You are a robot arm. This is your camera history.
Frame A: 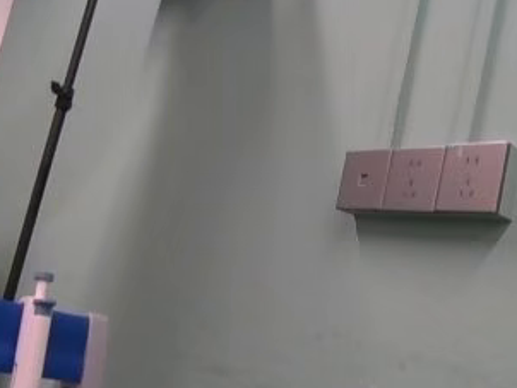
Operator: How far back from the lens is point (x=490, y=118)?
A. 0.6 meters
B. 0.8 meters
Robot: B
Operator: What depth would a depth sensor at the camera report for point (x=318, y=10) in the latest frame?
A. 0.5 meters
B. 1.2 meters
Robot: B
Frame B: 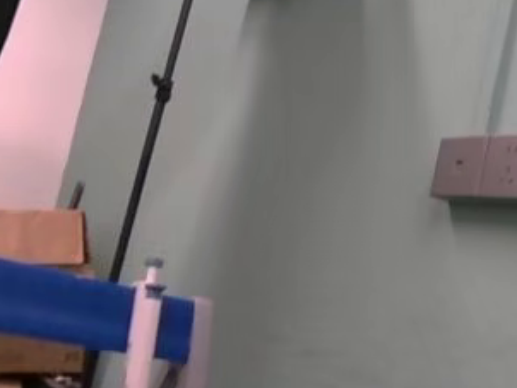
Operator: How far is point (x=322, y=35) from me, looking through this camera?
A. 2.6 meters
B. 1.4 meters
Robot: B
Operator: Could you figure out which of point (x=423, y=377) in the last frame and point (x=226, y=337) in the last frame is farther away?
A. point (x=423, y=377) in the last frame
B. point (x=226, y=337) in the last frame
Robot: B
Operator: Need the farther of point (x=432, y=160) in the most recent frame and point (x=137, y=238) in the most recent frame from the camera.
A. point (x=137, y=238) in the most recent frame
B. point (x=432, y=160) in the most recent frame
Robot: A
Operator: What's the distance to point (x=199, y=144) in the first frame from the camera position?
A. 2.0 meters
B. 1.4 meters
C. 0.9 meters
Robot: B
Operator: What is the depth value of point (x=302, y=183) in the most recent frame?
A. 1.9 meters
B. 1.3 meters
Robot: B
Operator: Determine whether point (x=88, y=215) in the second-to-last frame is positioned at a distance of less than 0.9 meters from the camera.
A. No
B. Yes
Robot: A
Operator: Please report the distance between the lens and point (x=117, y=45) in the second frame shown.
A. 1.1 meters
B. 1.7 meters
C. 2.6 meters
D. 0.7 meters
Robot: C
